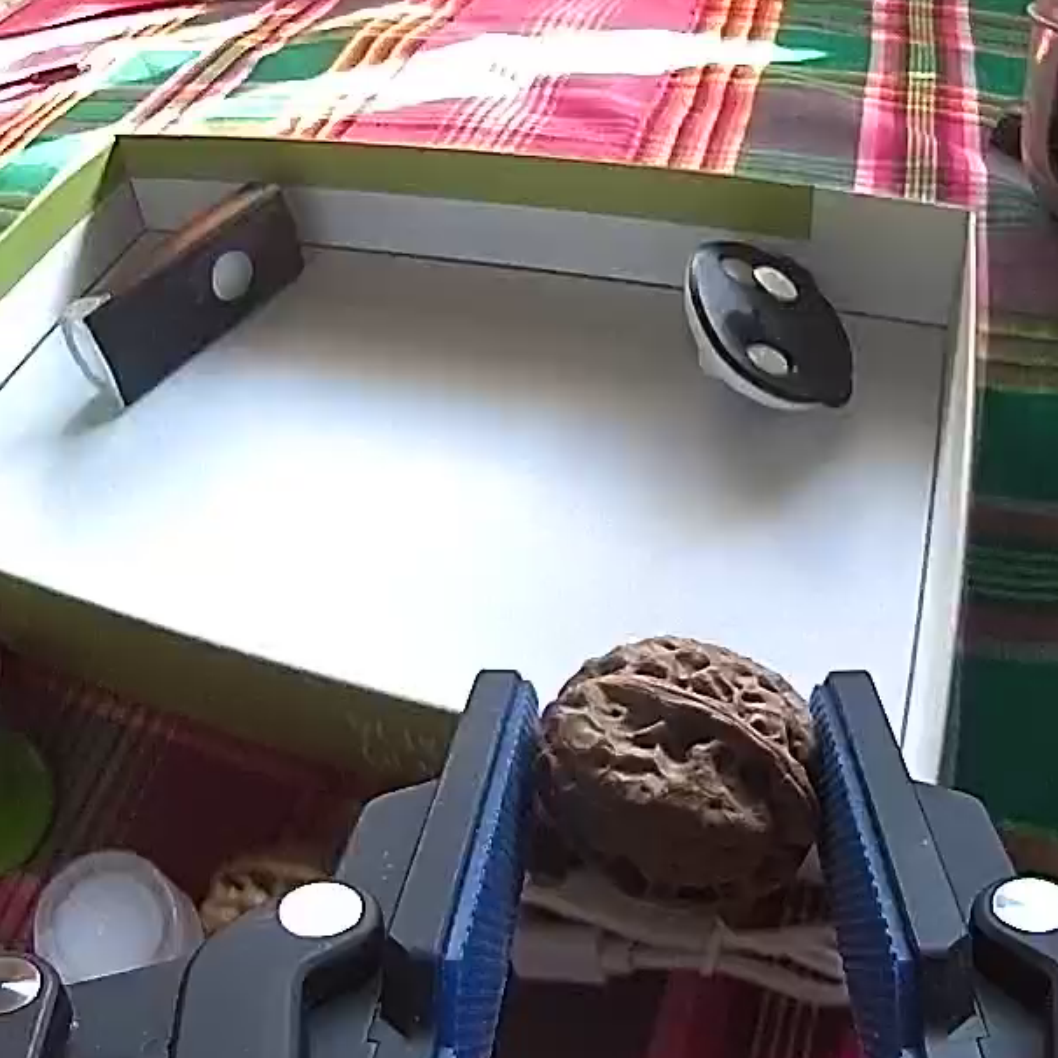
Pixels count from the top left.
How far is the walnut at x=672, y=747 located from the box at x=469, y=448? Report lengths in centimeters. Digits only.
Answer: 13.7
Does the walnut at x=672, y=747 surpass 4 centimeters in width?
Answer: No
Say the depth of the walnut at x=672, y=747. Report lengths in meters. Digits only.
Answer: 0.106
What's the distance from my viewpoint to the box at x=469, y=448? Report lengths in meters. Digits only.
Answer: 0.232
